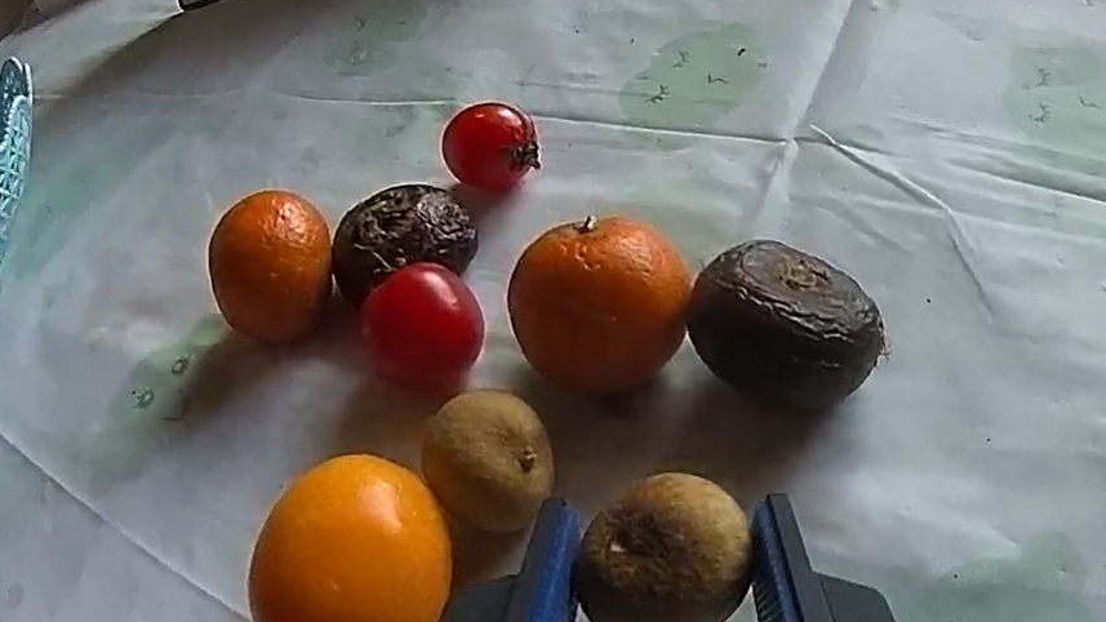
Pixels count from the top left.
Question: Does nudging the brown fruit @ 661,571 toward the left edge of the picture mean closing in on the orange @ 352,552 sideways?
Answer: yes

Question: If you sort the orange @ 352,552 and the brown fruit @ 661,571 by x ascending, which is at index 0, the orange @ 352,552 or the brown fruit @ 661,571?
Answer: the orange

Question: If the robot collected items in top-down order as shown in the photo, which of the dark fruit @ 776,320 or the orange @ 352,552 would be collected later?
Answer: the orange

